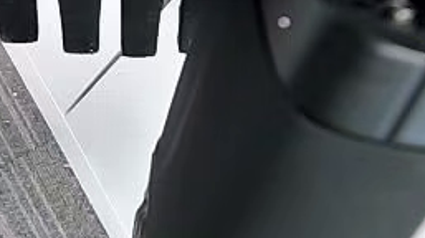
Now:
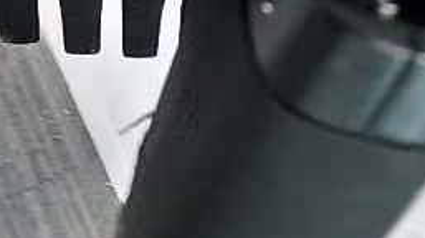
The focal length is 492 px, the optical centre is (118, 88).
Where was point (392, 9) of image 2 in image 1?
on the gripper
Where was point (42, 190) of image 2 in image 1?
out of view
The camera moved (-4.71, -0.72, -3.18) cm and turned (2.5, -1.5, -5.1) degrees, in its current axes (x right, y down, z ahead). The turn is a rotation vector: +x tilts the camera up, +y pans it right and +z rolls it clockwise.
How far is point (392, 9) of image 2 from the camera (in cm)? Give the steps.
Same point in image 1: it moves with the camera, so can't triangulate
Estimated depth ~ 4.5 cm
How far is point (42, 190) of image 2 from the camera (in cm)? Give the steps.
Same point in image 1: out of view, so can't triangulate
Estimated depth ~ 63.3 cm
